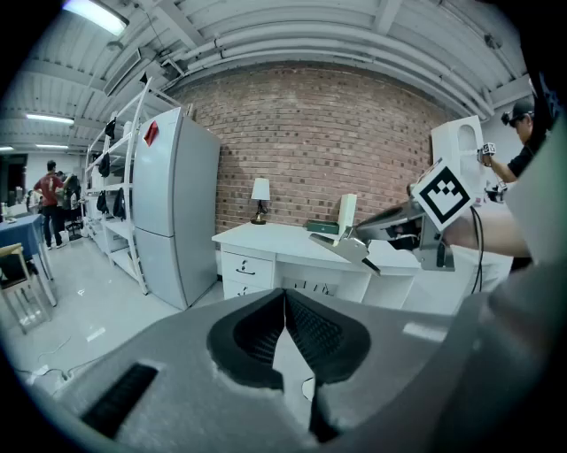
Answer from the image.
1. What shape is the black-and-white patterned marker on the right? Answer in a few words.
Square, tilted like a diamond
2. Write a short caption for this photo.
Robot gripper facing a white desk and brick wall
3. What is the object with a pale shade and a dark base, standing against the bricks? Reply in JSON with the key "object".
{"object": "table lamp"}
4. Say which is more distant from the camera: the spot at (325, 305) or the table near (283, 241). Answer in a sentence.
Of the spot at (325, 305) and the table near (283, 241), the camera is farther from the table near (283, 241).
